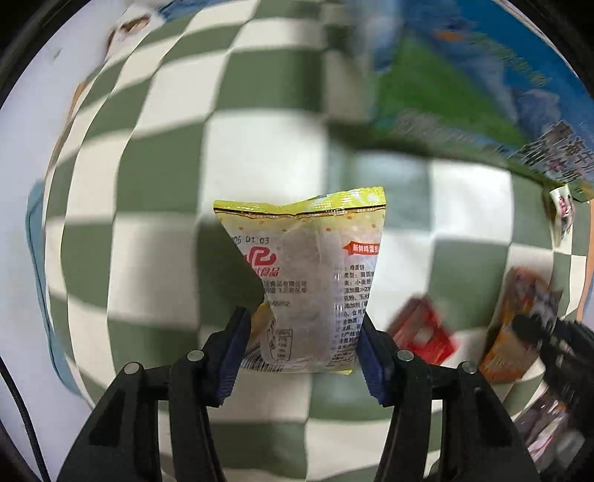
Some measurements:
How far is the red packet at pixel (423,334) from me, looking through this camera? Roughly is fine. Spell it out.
Thirteen centimetres.
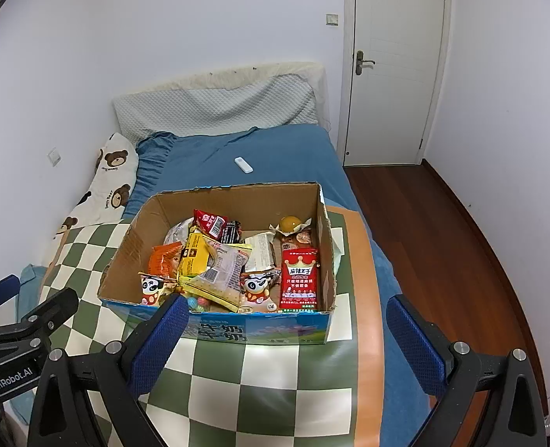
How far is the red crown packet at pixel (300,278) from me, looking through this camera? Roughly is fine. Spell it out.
Thirty-seven centimetres.
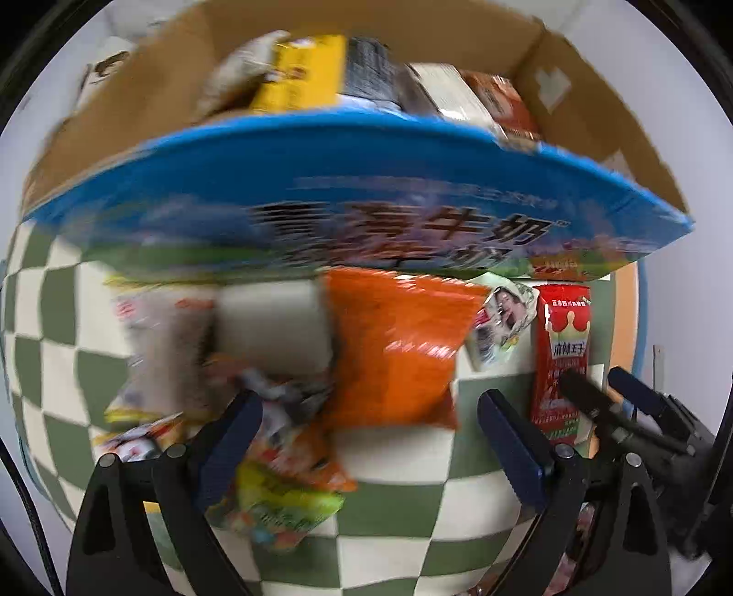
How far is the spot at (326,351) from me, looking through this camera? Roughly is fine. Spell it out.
Sixteen centimetres.
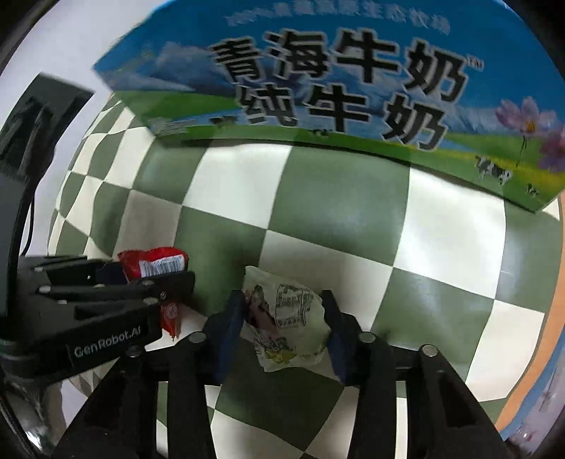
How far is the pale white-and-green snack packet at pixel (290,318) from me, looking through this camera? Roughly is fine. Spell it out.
Eleven centimetres.
